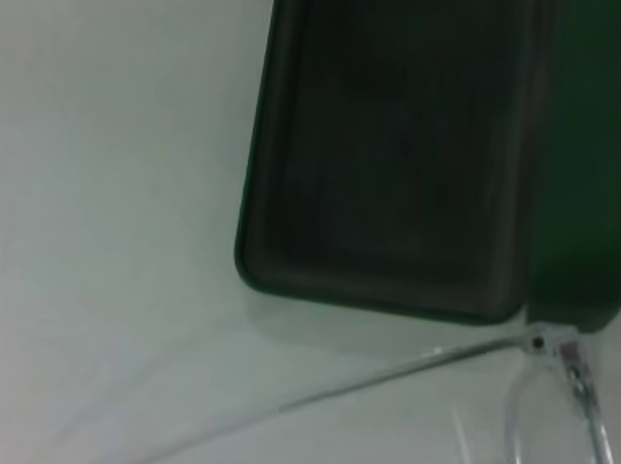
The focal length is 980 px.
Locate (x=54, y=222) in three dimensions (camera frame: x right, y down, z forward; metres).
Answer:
(-0.058, -0.002, 0.226)

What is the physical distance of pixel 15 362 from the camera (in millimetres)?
221

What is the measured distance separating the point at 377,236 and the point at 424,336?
0.090 feet

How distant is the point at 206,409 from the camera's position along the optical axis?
8.73 inches

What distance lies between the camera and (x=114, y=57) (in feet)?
0.764

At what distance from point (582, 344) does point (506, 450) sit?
0.030 meters

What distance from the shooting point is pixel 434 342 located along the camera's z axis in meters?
0.226

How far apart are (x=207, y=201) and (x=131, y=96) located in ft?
0.100

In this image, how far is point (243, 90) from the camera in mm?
234

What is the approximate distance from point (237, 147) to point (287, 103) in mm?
19

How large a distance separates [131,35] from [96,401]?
0.279 feet

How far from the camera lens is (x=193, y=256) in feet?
0.744

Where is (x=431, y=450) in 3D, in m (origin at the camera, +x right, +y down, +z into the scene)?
(0.027, 0.049, 0.223)

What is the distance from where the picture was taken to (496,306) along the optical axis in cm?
21.5

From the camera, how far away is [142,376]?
8.74 inches

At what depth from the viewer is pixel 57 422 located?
220 millimetres

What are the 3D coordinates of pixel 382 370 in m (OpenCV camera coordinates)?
(0.016, 0.032, 0.225)
